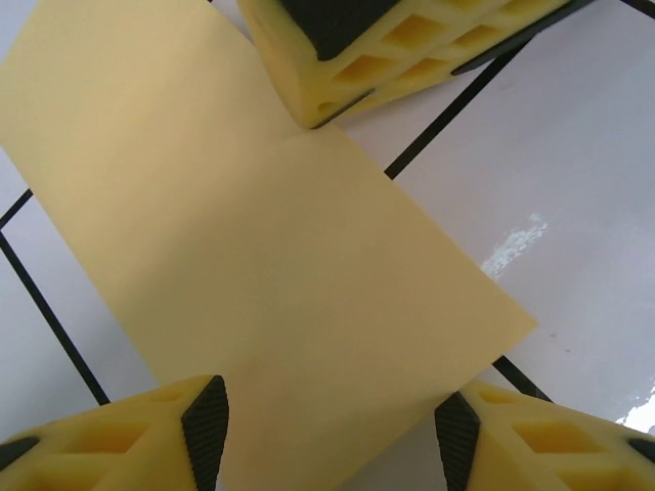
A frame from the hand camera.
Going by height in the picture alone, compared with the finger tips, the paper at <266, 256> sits higher.
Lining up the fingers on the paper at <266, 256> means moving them 2.0 cm to the left and 1.5 cm up.
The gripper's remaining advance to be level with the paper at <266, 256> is 4.1 cm.
